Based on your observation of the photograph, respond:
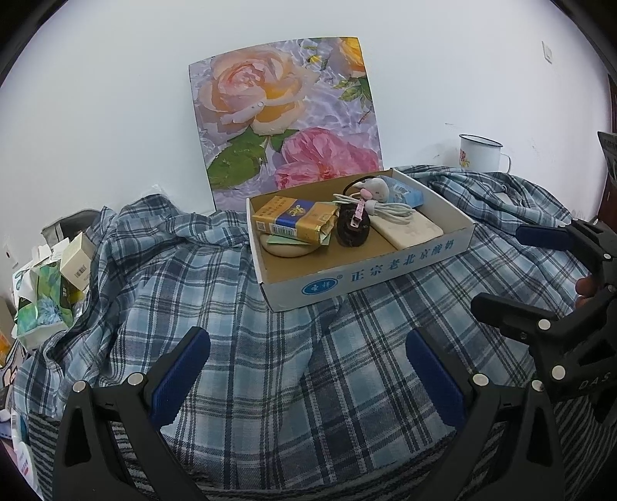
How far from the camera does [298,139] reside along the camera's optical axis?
0.346 m

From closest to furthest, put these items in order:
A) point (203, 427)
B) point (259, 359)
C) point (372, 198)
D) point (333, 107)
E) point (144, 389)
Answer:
point (144, 389) → point (203, 427) → point (259, 359) → point (372, 198) → point (333, 107)

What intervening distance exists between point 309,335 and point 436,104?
0.555 m

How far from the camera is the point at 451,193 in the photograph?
308 millimetres

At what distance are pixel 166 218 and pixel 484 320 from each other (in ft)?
1.381

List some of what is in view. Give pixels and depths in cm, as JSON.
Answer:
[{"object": "cardboard box", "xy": [385, 271], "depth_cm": 21.5}]

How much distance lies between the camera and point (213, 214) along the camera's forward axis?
13.70 inches

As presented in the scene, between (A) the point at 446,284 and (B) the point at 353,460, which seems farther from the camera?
(A) the point at 446,284

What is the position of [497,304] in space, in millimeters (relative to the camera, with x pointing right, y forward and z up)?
(99, 94, -23)

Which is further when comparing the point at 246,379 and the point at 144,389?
the point at 246,379

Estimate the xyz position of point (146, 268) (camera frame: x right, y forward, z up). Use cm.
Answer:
(-22.2, 27.1, -1.1)

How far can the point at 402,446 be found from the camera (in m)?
0.108

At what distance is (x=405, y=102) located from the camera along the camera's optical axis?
390 mm

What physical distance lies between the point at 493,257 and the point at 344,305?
7.78 inches

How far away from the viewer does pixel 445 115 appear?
1.370 feet

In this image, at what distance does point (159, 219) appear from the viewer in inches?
13.14

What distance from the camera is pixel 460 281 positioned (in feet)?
0.689

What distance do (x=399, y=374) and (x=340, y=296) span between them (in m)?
0.092
